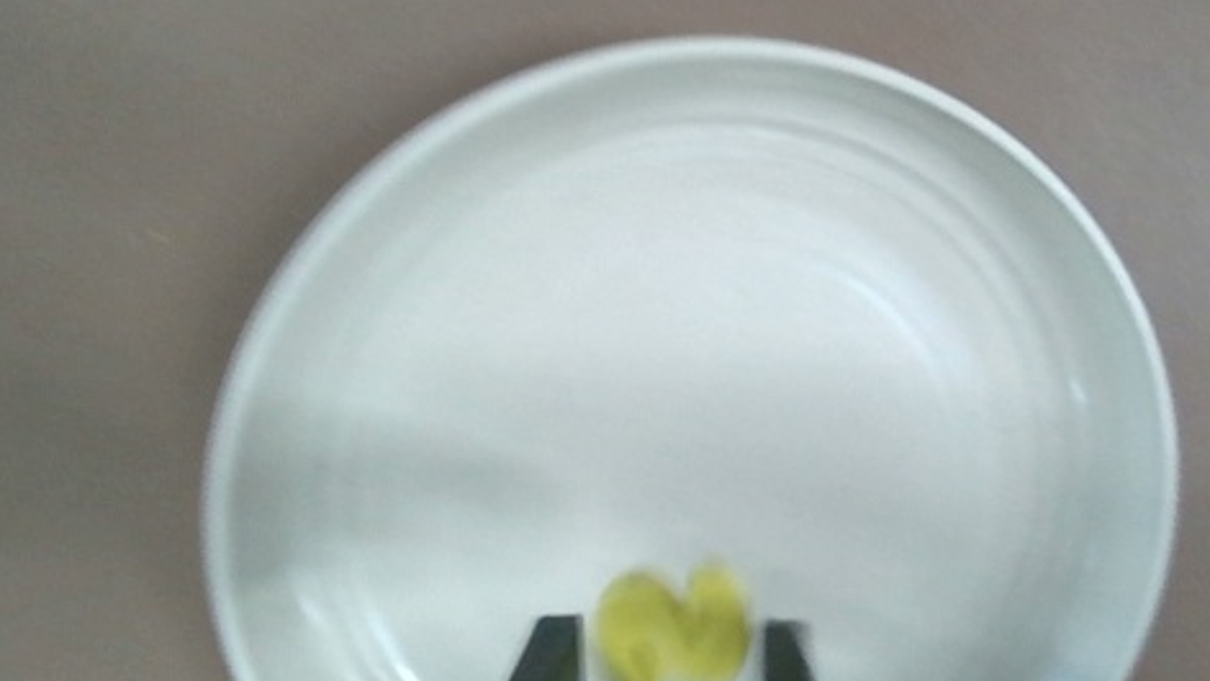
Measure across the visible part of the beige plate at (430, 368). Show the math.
True size ≈ 19.0 cm
Edges: (218, 411), (1166, 402)
Size in pixels = √((1166 − 218)² + (411 − 402)²) = 948 px
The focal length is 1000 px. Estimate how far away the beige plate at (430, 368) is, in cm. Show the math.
Depth = focal length × true size / size in pixels = 1000 × 19.0 / 948 = 20.0 cm
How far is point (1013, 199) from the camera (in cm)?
20.5
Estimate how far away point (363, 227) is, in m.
0.185
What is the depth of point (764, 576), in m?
0.225
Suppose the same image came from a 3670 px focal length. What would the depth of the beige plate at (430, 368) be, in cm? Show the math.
Depth = focal length × true size / size in pixels = 3670 × 19.0 / 948 = 73.6 cm
